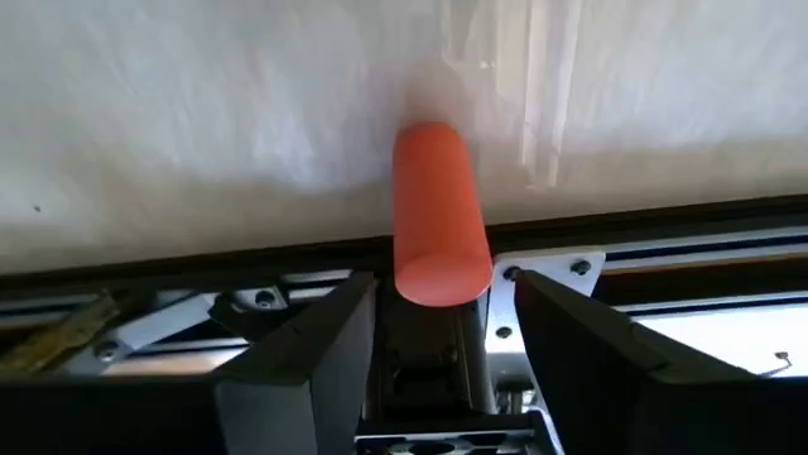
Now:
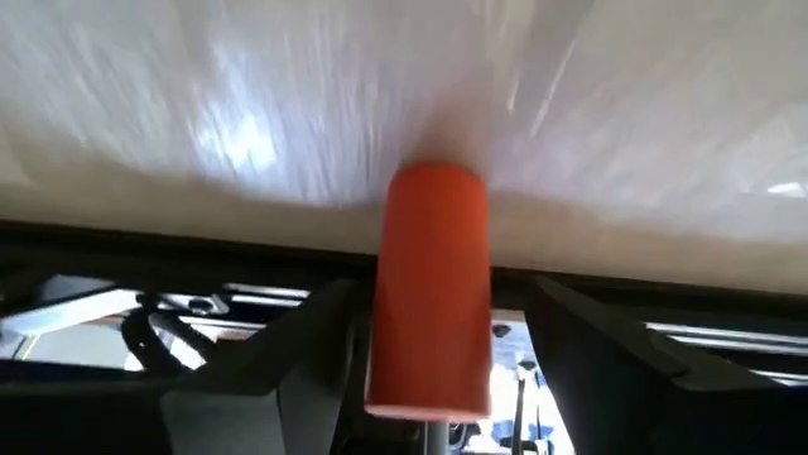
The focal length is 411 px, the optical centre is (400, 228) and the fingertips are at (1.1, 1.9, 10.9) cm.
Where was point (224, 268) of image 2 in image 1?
[279, 265]
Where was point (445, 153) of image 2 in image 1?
[425, 114]
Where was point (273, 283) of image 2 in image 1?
[319, 268]
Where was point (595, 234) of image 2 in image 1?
[567, 167]
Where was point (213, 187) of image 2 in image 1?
[269, 185]
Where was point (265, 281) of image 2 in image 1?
[314, 268]
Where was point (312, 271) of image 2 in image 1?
[347, 257]
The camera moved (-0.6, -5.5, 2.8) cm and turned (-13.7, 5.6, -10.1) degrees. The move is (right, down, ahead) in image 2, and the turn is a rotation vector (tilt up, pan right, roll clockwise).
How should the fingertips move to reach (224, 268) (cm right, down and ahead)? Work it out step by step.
In image 1: (279, 265)
Lens distortion: small
Corrected for the turn = (279, 265) rotated by (13.7, -5.6, 10.1) degrees = (236, 139)
Parallax in y = 139 - 268 = -129 px
Pixels from centre = 139 - 228 = -89 px
Depth = (focal length * move down - pixels from centre * move ahead) / parallax = (411 * (-5.5) - (-89) * 2.8) / (-129) = (-2260.5 - (-249.2)) / (-129) = -2011.3 / (-129) = 15.6 cm
Right of the camera = (x - centre x) * depth / focal length = (224 - 400) * 15.6 / 411 = -6.7 cm
Down from the camera = (y - centre y) * depth / focal length = (268 - 228) * 15.6 / 411 = 1.5 cm
From the fingertips = (right, down, depth) - fingertips = (-6.7, 1.5, 15.6) - (1.1, 1.9, 10.9) = (-7.8, -0.4, 4.7) cm
Would the fingertips close on that exact spot? no
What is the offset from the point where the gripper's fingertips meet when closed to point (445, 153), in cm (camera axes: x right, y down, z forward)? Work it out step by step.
In image 1: (425, 114)
Lens distortion: small
Corrected for the turn = (425, 114) rotated by (13.7, -5.6, 10.1) degrees = (416, 3)
Parallax in y = 3 - 153 = -150 px
Pixels from centre = 3 - 228 = -225 px
Depth = (focal length * move down - pixels from centre * move ahead) / parallax = (411 * (-5.5) - (-225) * 2.8) / (-150) = (-2260.5 - (-630)) / (-150) = -1630.5 / (-150) = 10.9 cm
Right of the camera = (x - centre x) * depth / focal length = (445 - 400) * 10.9 / 411 = 1.2 cm
Down from the camera = (y - centre y) * depth / focal length = (153 - 228) * 10.9 / 411 = -2.0 cm
From the fingertips = (right, down, depth) - fingertips = (1.2, -2.0, 10.9) - (1.1, 1.9, 10.9) = (0.1, -3.9, 0.0) cm
Would the fingertips close on that exact spot? no
